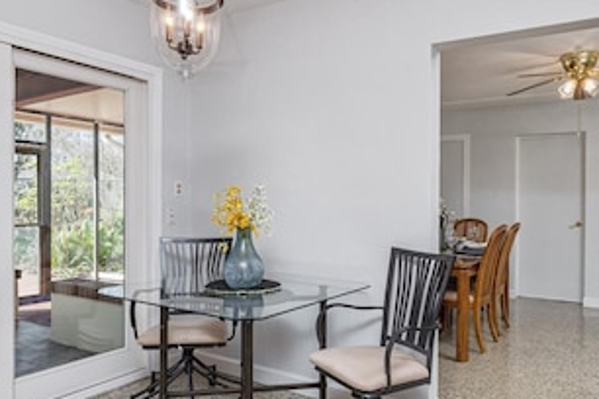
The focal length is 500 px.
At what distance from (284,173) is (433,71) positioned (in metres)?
1.13

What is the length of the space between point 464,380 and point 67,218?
2.80 meters

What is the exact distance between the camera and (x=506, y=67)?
4.62m

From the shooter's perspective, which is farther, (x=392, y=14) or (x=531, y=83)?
(x=531, y=83)

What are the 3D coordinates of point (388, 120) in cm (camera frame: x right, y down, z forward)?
(52, -45, 285)

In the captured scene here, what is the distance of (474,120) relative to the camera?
21.1 ft

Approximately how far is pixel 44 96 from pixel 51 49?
0.96 ft

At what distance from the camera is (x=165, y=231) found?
3629 millimetres

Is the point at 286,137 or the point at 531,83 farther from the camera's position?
the point at 531,83

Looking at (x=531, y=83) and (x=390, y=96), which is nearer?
(x=390, y=96)

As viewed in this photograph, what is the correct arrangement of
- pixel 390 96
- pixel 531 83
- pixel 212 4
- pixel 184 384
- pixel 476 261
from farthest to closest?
pixel 531 83, pixel 476 261, pixel 184 384, pixel 390 96, pixel 212 4

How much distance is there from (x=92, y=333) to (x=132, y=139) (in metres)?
1.31

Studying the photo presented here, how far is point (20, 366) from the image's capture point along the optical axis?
299 cm

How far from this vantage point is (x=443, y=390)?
3.16 meters

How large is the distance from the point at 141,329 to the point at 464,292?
233 centimetres

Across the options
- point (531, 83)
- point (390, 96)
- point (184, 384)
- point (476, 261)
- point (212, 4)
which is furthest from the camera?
point (531, 83)

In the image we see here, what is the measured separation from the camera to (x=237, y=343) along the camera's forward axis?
3.52 meters

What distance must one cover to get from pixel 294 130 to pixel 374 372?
1.64 m

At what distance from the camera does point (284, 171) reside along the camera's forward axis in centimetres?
329

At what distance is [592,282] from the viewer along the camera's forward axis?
5.51m

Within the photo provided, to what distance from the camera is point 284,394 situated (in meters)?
3.19

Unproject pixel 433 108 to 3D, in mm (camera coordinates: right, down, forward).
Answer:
(749, -494, 2710)

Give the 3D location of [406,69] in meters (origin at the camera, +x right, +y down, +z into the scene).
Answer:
(0.61, -0.72, 2.78)
